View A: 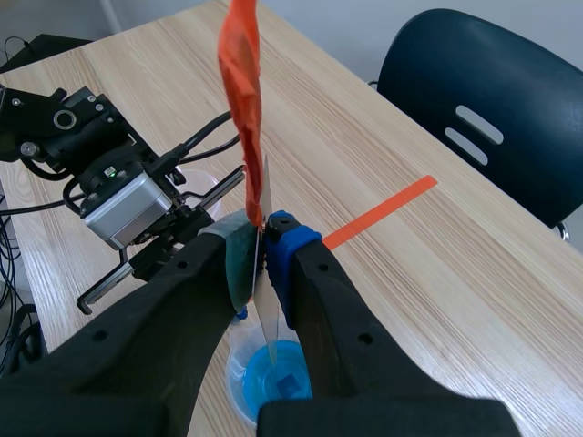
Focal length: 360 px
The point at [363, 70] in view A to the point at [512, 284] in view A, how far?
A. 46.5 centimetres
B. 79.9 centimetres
B. 79.9 centimetres
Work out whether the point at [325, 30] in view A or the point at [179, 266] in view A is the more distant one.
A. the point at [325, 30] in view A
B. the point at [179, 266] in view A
A. the point at [325, 30] in view A
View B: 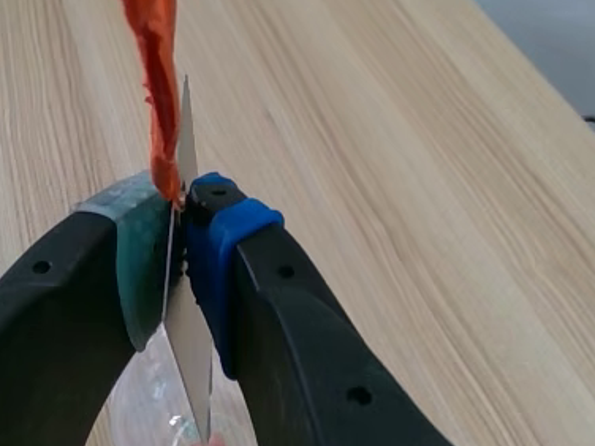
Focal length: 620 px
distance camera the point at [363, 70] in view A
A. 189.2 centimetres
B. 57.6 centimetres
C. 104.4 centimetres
C. 104.4 centimetres
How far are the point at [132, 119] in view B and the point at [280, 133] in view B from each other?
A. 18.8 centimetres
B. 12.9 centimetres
B. 12.9 centimetres
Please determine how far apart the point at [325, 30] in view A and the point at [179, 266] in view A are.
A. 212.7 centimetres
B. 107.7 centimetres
B. 107.7 centimetres
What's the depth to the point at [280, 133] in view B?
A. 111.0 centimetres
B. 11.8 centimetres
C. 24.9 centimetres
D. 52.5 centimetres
D. 52.5 centimetres
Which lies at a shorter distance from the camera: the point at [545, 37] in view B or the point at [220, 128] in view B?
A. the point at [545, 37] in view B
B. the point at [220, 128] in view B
B. the point at [220, 128] in view B
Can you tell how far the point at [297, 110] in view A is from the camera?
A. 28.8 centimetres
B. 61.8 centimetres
B. 61.8 centimetres
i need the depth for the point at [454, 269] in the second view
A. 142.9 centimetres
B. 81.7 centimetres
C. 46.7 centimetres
C. 46.7 centimetres
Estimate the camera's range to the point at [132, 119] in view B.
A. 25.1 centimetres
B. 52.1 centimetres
B. 52.1 centimetres
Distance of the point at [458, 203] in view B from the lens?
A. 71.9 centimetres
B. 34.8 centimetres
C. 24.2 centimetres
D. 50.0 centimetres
D. 50.0 centimetres
